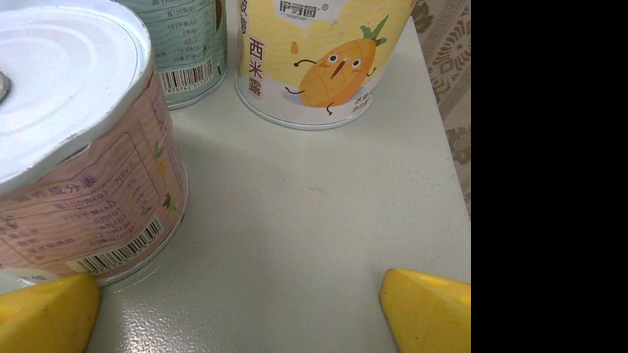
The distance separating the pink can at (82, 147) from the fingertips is 0.06 m.
